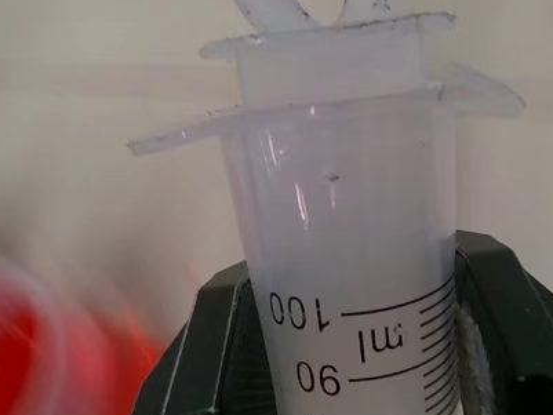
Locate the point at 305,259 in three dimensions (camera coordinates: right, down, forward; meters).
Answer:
(0.004, 0.007, 0.073)

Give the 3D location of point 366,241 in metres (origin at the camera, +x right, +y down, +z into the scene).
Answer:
(0.012, 0.005, 0.071)

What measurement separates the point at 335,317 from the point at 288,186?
19 millimetres

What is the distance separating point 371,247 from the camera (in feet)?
0.23

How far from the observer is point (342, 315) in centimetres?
7.4

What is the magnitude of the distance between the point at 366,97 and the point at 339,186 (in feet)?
0.04

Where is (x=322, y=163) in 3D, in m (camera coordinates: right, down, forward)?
(0.006, -0.006, 0.070)

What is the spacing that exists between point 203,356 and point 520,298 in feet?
0.13

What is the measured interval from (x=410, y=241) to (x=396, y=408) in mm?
25

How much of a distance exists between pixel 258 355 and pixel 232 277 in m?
0.01

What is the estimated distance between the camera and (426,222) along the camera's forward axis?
74mm

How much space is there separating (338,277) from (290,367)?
1.7cm

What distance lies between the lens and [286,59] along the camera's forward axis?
7.0cm

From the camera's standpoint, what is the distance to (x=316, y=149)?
2.75 inches

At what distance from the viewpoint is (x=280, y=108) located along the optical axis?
0.07 metres

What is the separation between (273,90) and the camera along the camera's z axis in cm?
7.1

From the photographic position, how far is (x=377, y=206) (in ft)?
0.23

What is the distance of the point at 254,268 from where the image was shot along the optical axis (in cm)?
8.0
